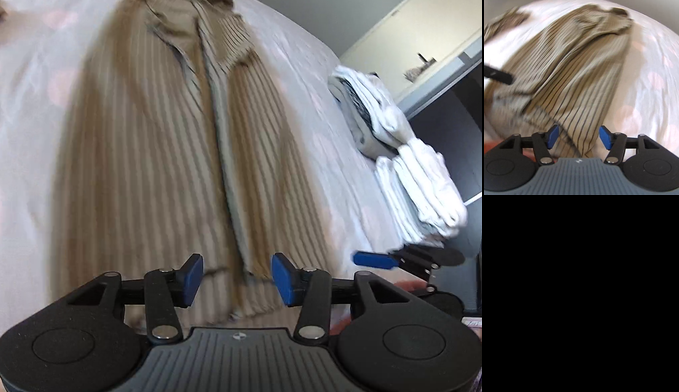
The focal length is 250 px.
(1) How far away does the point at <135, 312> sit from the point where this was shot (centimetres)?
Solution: The point at <135, 312> has a depth from the camera of 15.8 centimeters.
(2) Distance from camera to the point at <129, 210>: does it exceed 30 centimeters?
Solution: no
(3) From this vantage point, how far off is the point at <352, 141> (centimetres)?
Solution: The distance from the camera to the point at <352, 141> comes out to 58.9 centimeters.
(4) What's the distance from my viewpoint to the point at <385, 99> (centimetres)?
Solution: The point at <385, 99> appears at a camera distance of 57.2 centimeters.
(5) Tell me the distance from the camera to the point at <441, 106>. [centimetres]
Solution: In this image, the depth of the point at <441, 106> is roughly 138.3 centimeters.
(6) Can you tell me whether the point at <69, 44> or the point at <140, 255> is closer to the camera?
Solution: Of the point at <69, 44> and the point at <140, 255>, the shallower in depth is the point at <140, 255>.
